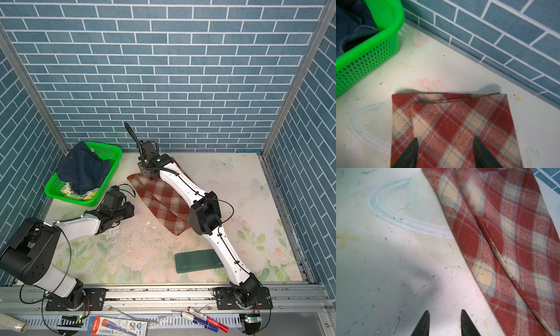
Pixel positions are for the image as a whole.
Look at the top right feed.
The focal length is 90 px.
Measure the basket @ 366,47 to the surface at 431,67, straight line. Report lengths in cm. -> About 14.5 centimetres.
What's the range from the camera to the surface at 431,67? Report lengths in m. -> About 0.265 metres.
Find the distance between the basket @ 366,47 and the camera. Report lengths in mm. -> About 151 millimetres.
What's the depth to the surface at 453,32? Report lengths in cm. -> About 29.6 centimetres.
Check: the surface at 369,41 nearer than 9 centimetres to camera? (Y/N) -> N.
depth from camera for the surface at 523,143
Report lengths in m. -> About 0.244 metres.
